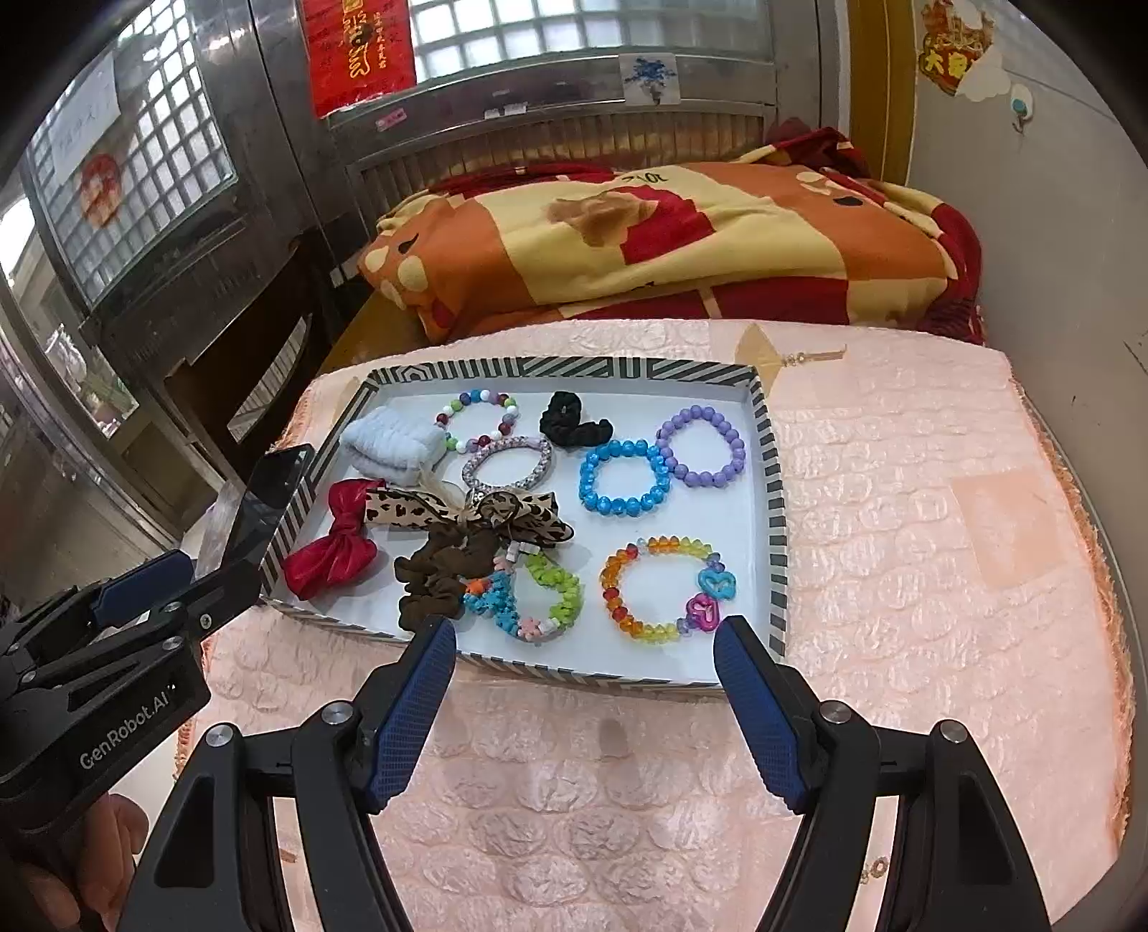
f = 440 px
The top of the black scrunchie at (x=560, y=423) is 2.1 cm above the table.
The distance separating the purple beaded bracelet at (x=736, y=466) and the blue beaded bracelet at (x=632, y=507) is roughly 7.7 cm.
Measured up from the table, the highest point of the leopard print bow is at 4.2 cm.
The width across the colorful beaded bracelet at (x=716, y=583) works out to 7.4 cm.
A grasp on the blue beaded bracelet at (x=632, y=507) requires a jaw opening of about 5.8 cm.
